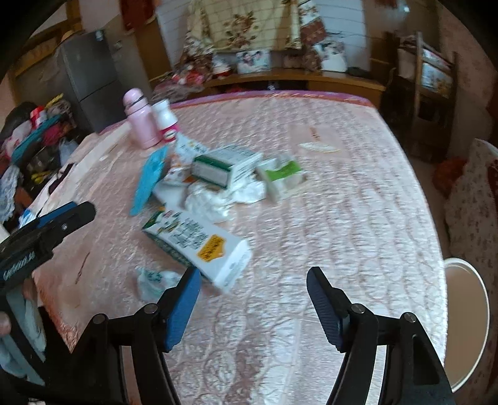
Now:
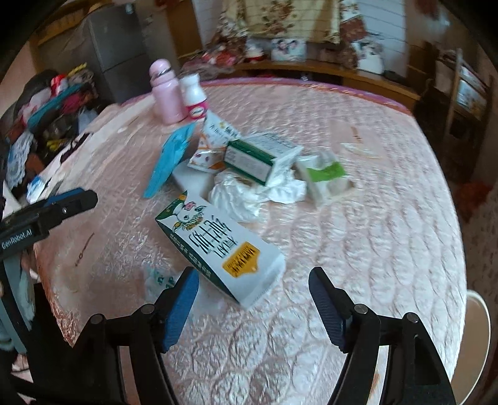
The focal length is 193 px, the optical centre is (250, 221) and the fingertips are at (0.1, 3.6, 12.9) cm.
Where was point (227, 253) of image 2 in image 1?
[200, 245]
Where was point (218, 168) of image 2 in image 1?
[190, 181]
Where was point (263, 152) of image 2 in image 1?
[222, 162]
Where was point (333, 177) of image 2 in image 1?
[289, 174]
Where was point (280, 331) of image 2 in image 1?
[255, 308]
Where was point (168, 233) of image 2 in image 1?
[153, 238]
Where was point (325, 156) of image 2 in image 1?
[282, 158]
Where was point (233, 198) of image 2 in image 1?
[204, 204]
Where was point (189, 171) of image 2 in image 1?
[165, 187]
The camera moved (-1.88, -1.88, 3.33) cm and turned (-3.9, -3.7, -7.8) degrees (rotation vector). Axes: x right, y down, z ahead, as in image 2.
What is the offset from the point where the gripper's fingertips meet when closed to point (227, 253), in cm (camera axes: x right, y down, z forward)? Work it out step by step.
Same point in image 1: (200, 245)
Lens distortion: small
Without the rotation = (200, 245) rotated by (3.9, 3.7, 7.8) degrees = (211, 226)
Parallax in y = 226 - 253 = -27 px
Pixels from centre = 226 - 221 = 5 px
Depth = (focal length * move down - pixels from centre * move ahead) / parallax = (193 * (-1.88) - 5 * 3.33) / (-27) = (-362.84 - 16.65) / (-27) = -379.49 / (-27) = 14.1 cm
Right of the camera = (x - centre x) * depth / focal length = (227 - 250) * 14.1 / 193 = -1.7 cm
Down from the camera = (y - centre y) * depth / focal length = (253 - 221) * 14.1 / 193 = 2.3 cm
Offset = (right, down, depth) - fingertips = (-1.7, 2.3, 14.1) - (0.1, 3.6, 12.9) = (-1.8, -1.3, 1.2) cm
If I closed now, would that point be between the fingertips? maybe
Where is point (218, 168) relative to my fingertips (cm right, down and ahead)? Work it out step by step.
Same point in image 1: (190, 181)
Lens distortion: small
Without the rotation = (190, 181) rotated by (3.9, 3.7, 7.8) degrees = (209, 161)
Parallax in x = 209 - 218 = -9 px, too small to triangulate
Depth: about 20.8 cm
Right of the camera: about -3.6 cm
Down from the camera: about -5.9 cm
Offset = (right, down, depth) - fingertips = (-3.6, -5.9, 20.8) - (0.1, 3.6, 12.9) = (-3.7, -9.5, 7.9) cm
If I closed now, would that point be between the fingertips? no
